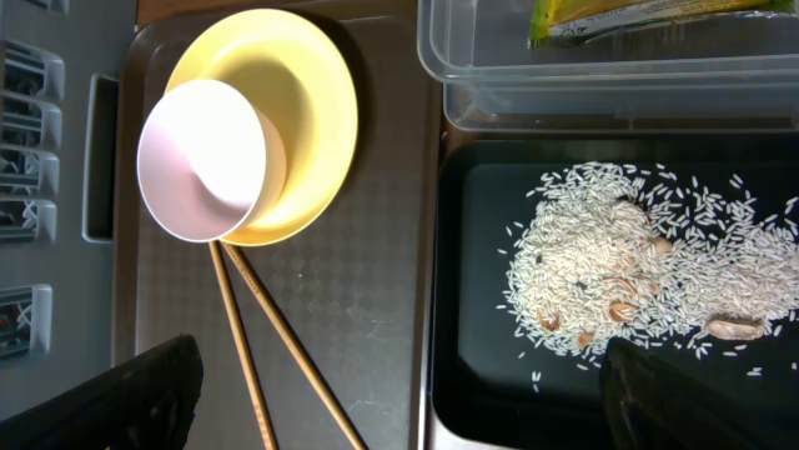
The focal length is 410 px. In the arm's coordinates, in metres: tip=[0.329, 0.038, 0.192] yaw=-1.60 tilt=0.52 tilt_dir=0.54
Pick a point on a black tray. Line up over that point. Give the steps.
Black tray: pixel (490, 406)
Spot straight below the gripper: (480, 275)
Offset right in the image: about 0.008 m
Offset up in the image: about -0.091 m
Image right, in the arm's axes = (cos(yaw), sin(yaw)) = (cos(-1.60), sin(-1.60)) = (-0.029, -1.000)
Image up, in the arm's axes = (-sin(yaw), cos(yaw)) = (1.000, -0.029)
Move = offset right * image right + offset up * image up = 0.008 * (-0.029, -1.000) + (-0.091) * (1.000, -0.029) = (-0.091, -0.005) m
New position = tip + move = (0.329, 0.038) + (-0.091, -0.005) = (0.238, 0.033) m
Distance to move = sqrt((-0.091)^2 + (-0.005)^2) = 0.091 m
Already lined up (within 0.02 m)? 0.091 >= 0.02, so no
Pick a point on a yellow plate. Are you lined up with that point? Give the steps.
Yellow plate: pixel (265, 50)
Spot straight below the gripper: (480, 275)
Offset right in the image: about -0.173 m
Offset up in the image: about 0.177 m
Image right, in the arm's axes = (cos(yaw), sin(yaw)) = (cos(-1.60), sin(-1.60)) = (-0.029, -1.000)
Image up, in the arm's axes = (-sin(yaw), cos(yaw)) = (1.000, -0.029)
Move = offset right * image right + offset up * image up = -0.173 * (-0.029, -1.000) + 0.177 * (1.000, -0.029) = (0.182, 0.168) m
New position = tip + move = (0.329, 0.038) + (0.182, 0.168) = (0.511, 0.206) m
Distance to move = sqrt(0.182^2 + 0.168^2) = 0.248 m
Lined up (within 0.02 m)? 0.248 >= 0.02, so no
